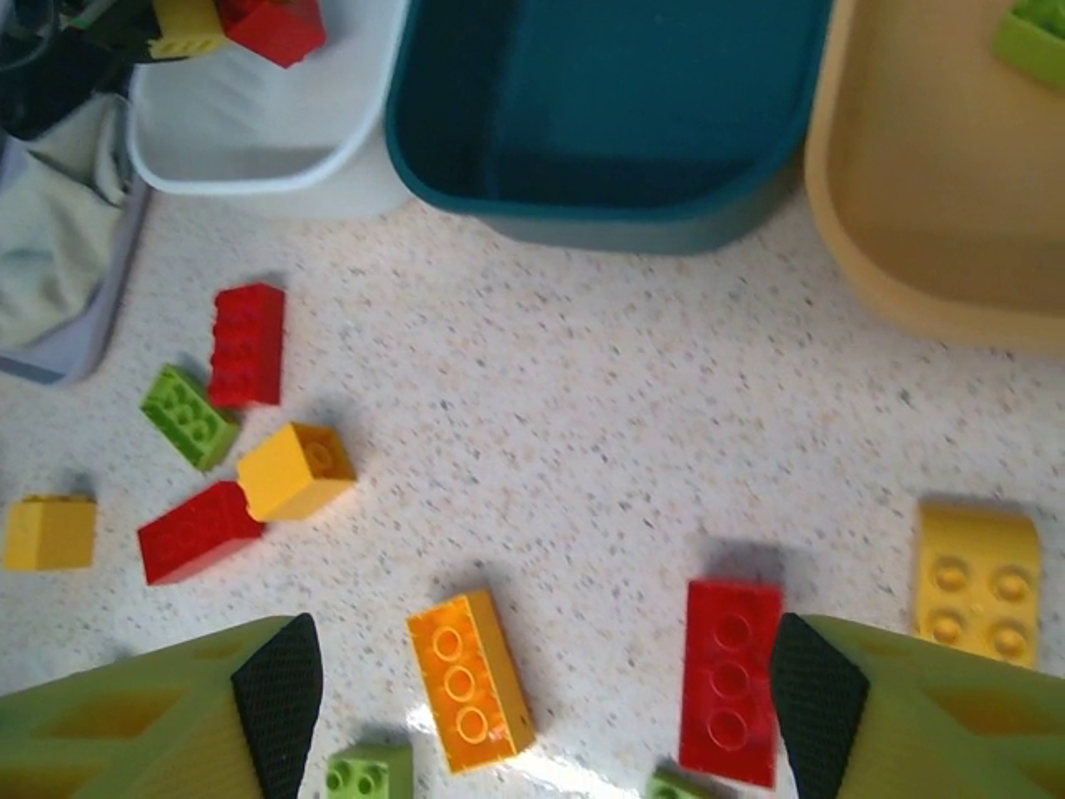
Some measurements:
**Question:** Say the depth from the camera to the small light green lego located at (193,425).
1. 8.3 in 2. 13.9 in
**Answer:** 2

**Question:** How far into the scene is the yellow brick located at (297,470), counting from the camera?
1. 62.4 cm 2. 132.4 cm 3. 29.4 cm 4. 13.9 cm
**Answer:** 3

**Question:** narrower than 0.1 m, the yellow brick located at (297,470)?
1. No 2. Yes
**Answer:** 2

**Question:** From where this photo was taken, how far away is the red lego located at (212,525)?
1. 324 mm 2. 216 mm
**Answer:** 1

